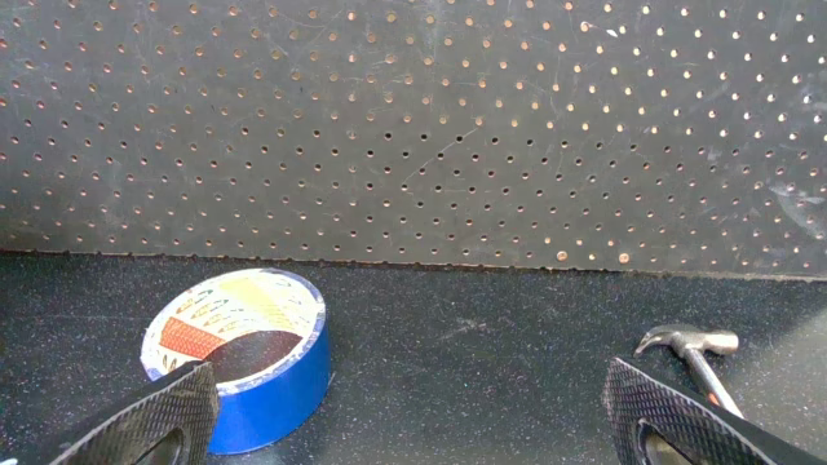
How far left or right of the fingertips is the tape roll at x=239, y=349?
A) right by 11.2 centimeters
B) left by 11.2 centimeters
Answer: B) left by 11.2 centimeters
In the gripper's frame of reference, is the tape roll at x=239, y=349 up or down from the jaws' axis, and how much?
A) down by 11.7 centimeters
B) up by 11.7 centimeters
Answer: A) down by 11.7 centimeters
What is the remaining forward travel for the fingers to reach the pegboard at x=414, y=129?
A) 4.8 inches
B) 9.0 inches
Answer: B) 9.0 inches
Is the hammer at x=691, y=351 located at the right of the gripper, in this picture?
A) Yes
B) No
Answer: A) Yes
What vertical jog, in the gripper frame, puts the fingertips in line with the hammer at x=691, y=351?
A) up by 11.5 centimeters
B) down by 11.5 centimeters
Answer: B) down by 11.5 centimeters
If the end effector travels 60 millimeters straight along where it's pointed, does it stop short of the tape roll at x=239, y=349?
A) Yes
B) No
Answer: A) Yes
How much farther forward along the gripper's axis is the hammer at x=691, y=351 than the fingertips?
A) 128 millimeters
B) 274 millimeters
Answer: A) 128 millimeters
